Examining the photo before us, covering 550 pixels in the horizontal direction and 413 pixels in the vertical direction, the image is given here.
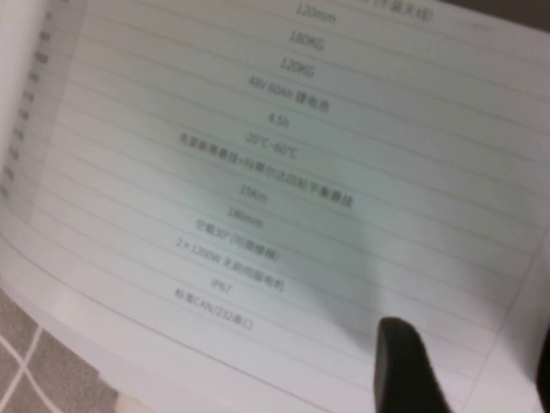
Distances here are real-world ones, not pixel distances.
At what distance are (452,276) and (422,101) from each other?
4.5cm

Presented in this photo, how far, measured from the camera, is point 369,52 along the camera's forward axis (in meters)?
0.136

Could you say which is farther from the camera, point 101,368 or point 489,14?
point 101,368

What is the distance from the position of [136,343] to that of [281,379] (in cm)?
4.9

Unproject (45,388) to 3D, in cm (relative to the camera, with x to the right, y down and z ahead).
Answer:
(-8.9, 6.7, 20.5)

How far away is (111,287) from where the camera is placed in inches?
6.57

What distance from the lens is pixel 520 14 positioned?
0.413 feet

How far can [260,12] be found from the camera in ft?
0.471

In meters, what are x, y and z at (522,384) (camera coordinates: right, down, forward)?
(0.062, 0.042, 0.132)

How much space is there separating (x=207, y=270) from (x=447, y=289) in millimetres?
67

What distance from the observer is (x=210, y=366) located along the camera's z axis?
0.158 metres

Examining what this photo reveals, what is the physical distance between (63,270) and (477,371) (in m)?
0.130

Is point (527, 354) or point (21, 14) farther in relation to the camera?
point (21, 14)

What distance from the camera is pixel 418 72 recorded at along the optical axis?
134mm

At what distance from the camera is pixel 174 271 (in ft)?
0.519

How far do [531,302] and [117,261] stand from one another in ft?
0.388

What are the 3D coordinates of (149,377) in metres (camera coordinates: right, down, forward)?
(-0.039, 0.051, 0.167)

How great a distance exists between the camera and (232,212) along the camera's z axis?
5.90 inches

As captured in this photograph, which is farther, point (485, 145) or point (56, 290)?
point (56, 290)

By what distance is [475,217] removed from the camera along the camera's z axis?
0.132 metres
